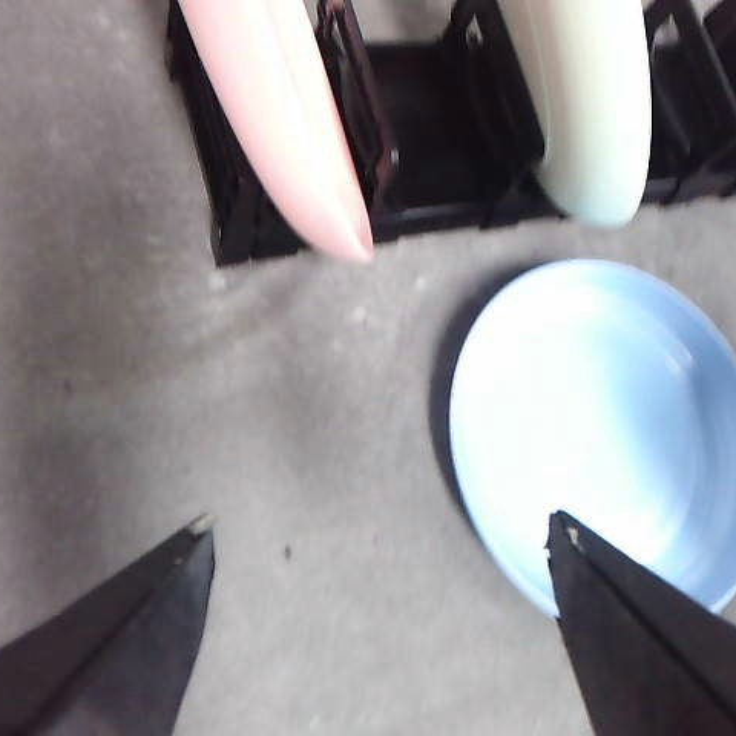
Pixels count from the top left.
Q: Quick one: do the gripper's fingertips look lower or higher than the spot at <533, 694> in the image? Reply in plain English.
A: The gripper's fingertips are higher in the image.
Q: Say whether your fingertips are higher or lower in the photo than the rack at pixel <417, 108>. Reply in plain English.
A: The fingertips are lower in the photo.
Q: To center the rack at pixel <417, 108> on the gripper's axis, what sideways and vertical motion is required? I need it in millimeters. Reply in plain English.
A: The alignment correction needed for the rack at pixel <417, 108> in the tool frame is 19 millimeters right and 71 millimeters up.
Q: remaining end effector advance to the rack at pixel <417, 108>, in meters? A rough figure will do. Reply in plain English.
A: The forward offset of the rack at pixel <417, 108> from the gripper's fingertips along the approach axis is 0.33 meters.
